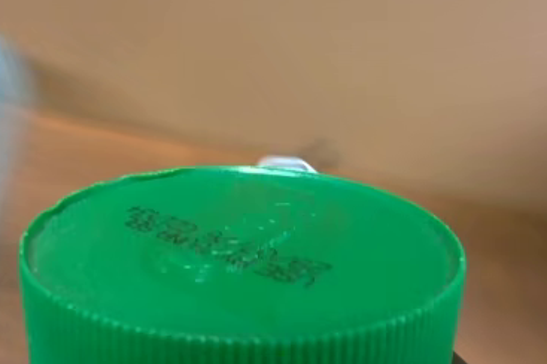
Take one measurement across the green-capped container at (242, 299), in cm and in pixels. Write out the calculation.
Physical span: about 5.6 cm
Opposite edges: (26, 314), (458, 314)
Span in the image = 458 - 26 = 432 px
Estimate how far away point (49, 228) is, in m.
0.073
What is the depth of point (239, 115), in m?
0.690
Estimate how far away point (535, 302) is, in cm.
82.8
